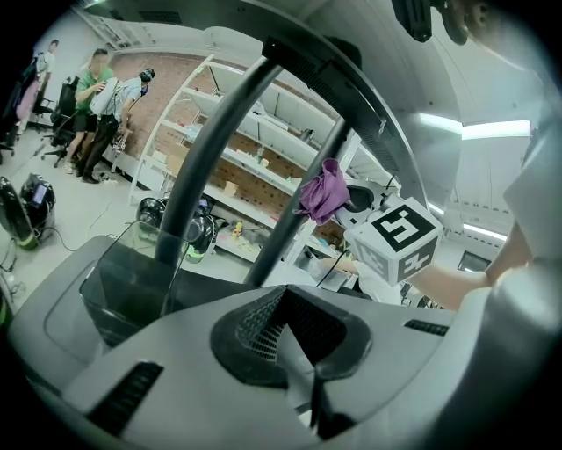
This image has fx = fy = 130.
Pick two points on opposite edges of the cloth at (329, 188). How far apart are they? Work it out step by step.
Physical size ≈ 8.9 cm
Edges: (308, 214), (342, 174)
Size in pixels = √((342 - 308)² + (214 - 174)²) = 52 px
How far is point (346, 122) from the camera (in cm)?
23.8
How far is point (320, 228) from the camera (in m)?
2.140
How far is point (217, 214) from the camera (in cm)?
181.3
